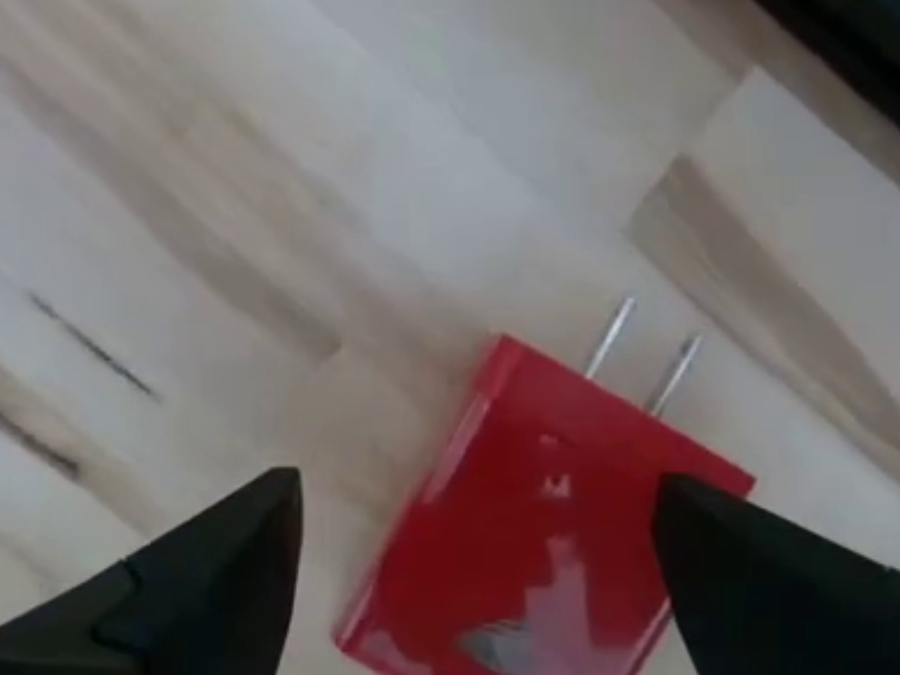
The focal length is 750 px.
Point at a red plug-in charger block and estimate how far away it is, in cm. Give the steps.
Pixel: (510, 611)
Edges: (422, 486), (663, 624)
Span in the image = sqrt((663 - 422)^2 + (624 - 486)^2) = 278 px
Physical span ≈ 4.7 cm
Depth = focal length * physical span / span in the image = 750 * 4.7 / 278 = 12.7 cm
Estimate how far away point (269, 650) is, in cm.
9.0
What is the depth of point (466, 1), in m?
0.14
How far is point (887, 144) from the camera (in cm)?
14.4
